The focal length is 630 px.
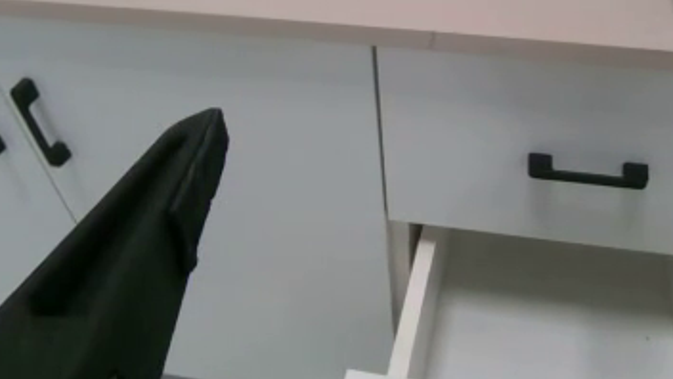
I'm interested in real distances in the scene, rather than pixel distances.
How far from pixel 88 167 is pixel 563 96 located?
19.56 inches

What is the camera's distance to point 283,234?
699 millimetres

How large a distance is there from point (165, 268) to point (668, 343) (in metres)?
0.731

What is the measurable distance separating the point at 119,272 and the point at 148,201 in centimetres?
1.7

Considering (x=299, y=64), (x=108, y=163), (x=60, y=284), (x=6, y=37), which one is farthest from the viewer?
(x=108, y=163)

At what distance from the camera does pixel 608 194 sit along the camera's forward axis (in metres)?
0.541

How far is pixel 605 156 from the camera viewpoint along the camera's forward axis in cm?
51.3

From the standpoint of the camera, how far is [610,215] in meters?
0.557

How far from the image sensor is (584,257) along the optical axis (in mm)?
781

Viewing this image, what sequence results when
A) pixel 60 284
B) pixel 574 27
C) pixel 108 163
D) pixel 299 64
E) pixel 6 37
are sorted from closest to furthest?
1. pixel 60 284
2. pixel 574 27
3. pixel 299 64
4. pixel 6 37
5. pixel 108 163

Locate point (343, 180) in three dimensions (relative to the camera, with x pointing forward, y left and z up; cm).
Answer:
(61.6, -0.8, 0.8)

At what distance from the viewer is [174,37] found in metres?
0.546

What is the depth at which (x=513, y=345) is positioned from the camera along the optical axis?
71.3 centimetres

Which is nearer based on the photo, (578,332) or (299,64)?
(299,64)

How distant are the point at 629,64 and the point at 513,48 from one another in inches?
3.34

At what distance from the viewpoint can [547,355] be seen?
2.301ft

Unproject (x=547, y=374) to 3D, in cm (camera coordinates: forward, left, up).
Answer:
(68.6, -23.6, -20.7)

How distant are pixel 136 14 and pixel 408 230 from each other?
1.070 ft

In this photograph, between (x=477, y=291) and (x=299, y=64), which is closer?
(x=299, y=64)

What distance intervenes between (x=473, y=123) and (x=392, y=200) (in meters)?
0.127

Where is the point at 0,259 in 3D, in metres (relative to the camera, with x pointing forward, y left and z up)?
(0.899, 0.435, -0.091)

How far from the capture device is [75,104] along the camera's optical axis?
2.109ft

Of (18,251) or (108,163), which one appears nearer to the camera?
(108,163)
